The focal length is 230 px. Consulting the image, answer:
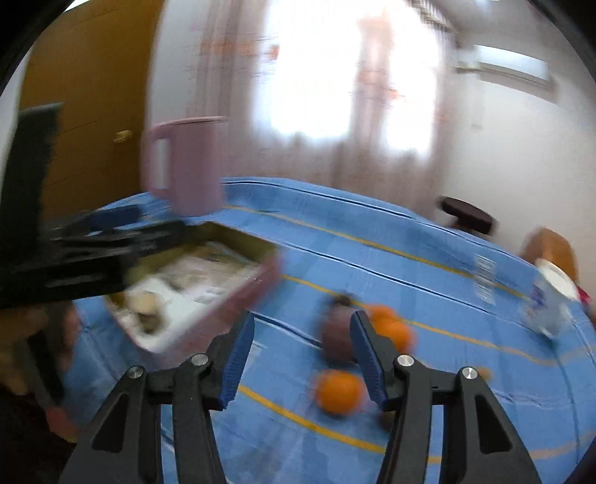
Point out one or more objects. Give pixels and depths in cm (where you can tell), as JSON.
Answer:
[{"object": "blue tablecloth", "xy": [409, 253], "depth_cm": 37.1}, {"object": "white mug", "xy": [548, 301]}, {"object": "oranges", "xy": [339, 391], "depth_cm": 14.6}, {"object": "darker fruit", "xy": [336, 335], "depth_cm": 17.9}, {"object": "box", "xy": [193, 290], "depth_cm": 25.6}, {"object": "dark stool", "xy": [467, 216], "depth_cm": 153.2}]

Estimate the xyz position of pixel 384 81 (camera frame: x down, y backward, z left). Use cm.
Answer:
(-120.2, -115.1, -58.1)

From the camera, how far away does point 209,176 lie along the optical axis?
0.435 m

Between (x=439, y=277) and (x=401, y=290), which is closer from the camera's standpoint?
(x=401, y=290)

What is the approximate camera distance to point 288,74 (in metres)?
0.898

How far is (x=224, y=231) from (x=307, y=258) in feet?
0.427

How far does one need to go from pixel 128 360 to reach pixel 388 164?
1849 millimetres

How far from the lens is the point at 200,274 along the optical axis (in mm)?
283

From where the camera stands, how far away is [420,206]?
2066 mm

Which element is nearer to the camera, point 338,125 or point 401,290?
point 401,290

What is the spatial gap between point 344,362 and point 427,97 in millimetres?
2219

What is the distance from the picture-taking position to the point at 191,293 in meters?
0.252

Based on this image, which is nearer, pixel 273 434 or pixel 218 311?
pixel 273 434

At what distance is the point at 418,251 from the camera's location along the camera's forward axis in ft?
1.205

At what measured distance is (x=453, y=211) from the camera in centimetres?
162.1

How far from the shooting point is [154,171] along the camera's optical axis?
0.373m

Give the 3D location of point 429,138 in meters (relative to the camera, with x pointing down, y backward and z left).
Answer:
(-1.087, -1.652, -1.187)

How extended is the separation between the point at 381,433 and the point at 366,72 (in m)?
1.577
